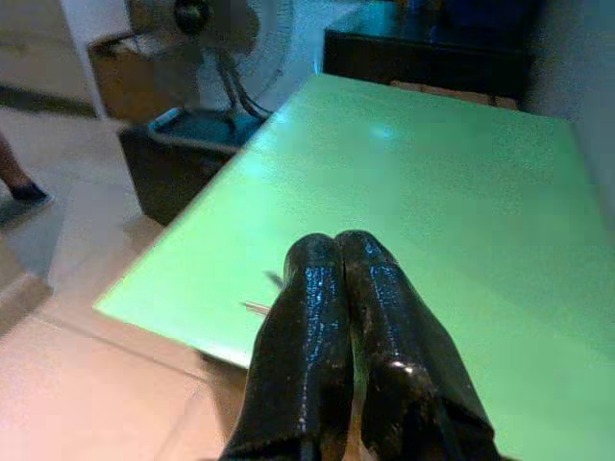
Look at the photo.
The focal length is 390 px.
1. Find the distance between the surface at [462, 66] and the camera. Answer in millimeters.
About 957 mm.
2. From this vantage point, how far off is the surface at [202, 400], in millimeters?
The surface at [202, 400] sits about 807 mm away.
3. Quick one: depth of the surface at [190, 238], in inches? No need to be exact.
The depth is 16 in.
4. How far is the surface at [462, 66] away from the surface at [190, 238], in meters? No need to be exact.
Straight line: 0.85 m.
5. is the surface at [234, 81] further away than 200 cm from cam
nope
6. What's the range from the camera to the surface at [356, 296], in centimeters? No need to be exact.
It's about 7 cm away.
